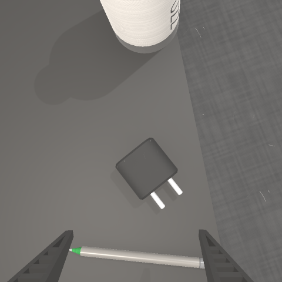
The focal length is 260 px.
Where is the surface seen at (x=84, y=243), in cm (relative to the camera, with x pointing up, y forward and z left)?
(-9.3, 23.8, 5.1)

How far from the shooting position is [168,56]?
0.240 metres

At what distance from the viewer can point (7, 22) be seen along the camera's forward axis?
0.262 meters

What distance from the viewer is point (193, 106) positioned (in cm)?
23.7

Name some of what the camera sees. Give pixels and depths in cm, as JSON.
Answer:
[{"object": "plug", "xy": [148, 170], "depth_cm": 21.1}, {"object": "pen", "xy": [140, 256], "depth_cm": 22.3}]

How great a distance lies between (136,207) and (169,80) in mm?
120

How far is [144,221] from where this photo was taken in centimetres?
23.3

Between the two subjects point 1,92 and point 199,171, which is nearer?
point 199,171

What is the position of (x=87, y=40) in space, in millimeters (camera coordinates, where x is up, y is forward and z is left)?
(96, 251, 51)

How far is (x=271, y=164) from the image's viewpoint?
0.225 m

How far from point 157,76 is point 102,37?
0.066m

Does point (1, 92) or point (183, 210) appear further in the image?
point (1, 92)

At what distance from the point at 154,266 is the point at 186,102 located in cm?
15.0

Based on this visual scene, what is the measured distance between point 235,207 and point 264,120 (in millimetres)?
83

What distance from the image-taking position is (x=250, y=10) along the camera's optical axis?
23.6cm

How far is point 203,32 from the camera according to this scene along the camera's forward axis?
24.0cm

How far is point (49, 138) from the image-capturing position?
248mm
